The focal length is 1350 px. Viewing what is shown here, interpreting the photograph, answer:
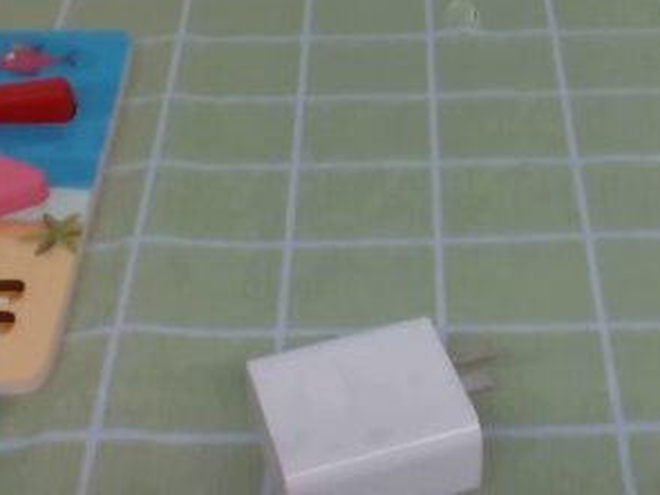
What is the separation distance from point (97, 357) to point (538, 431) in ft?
0.414

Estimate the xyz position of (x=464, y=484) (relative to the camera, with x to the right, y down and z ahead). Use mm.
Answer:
(34, 60, 342)

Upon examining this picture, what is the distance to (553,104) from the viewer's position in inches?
18.57

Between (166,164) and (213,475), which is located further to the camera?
(166,164)

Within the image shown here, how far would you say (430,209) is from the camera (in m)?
0.432

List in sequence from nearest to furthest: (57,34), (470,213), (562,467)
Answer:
1. (562,467)
2. (470,213)
3. (57,34)

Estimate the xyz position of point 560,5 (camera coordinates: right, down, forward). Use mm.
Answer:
(89, -94, 517)

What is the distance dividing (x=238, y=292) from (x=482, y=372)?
0.261 ft

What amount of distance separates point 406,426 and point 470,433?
16 millimetres

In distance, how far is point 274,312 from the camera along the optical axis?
1.318ft

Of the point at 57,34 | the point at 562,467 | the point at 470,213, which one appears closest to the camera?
the point at 562,467

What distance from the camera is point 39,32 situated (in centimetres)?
51.2

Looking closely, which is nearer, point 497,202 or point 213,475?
point 213,475

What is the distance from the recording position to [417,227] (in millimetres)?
426

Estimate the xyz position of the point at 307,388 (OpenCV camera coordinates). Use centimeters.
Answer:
(-0.6, 3.5, 34.1)

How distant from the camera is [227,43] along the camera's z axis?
50.6cm

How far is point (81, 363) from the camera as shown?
388 millimetres

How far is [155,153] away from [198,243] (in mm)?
49

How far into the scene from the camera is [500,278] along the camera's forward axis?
40.8 cm

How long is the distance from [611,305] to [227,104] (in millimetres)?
160

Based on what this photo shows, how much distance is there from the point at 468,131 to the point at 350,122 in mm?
41

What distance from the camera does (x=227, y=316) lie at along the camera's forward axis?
400 millimetres

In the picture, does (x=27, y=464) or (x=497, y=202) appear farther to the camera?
(x=497, y=202)
